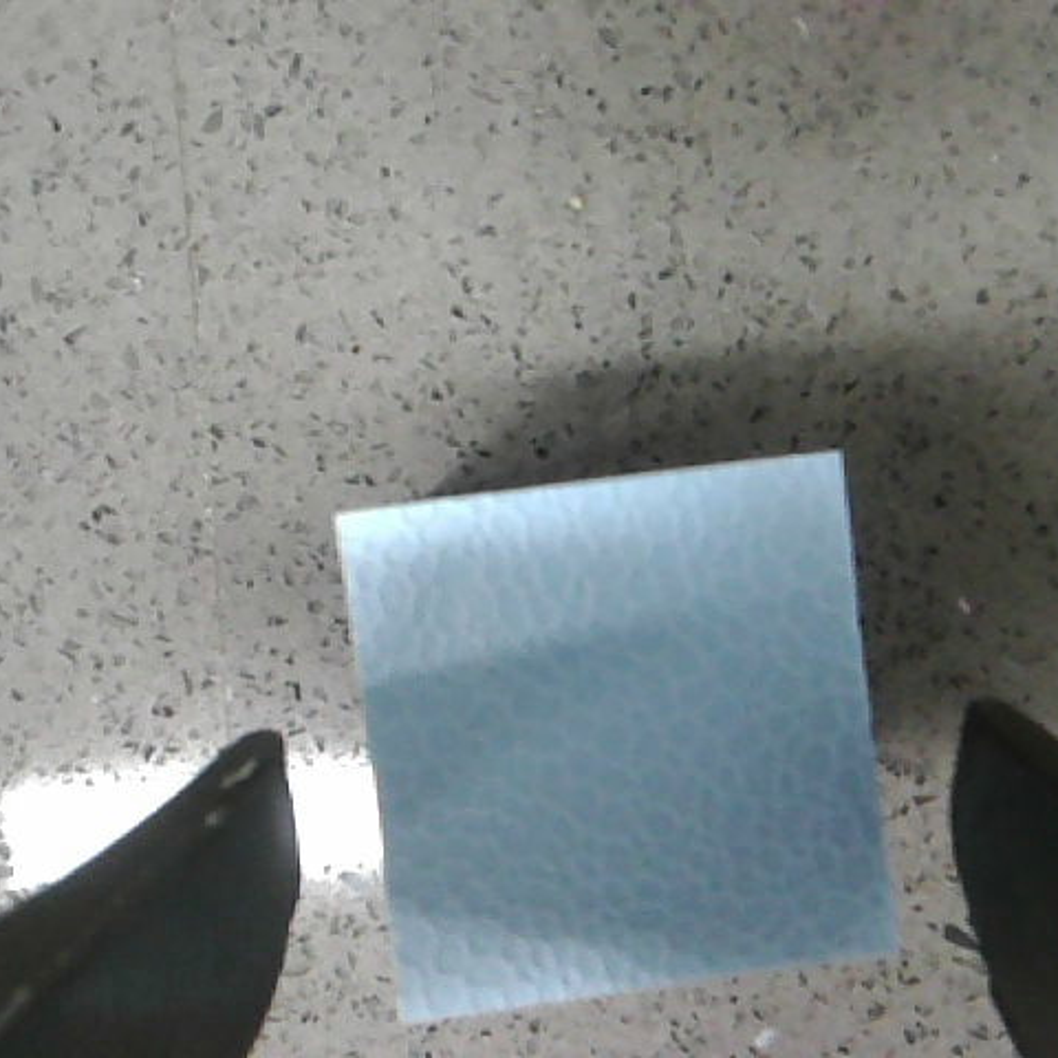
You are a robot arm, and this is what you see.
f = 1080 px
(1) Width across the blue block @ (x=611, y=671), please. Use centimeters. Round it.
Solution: 6
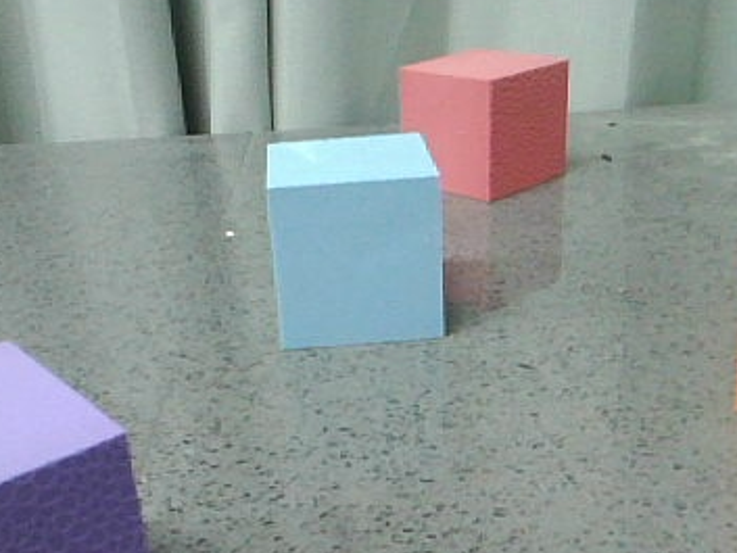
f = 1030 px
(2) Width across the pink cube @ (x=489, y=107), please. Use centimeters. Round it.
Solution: 8
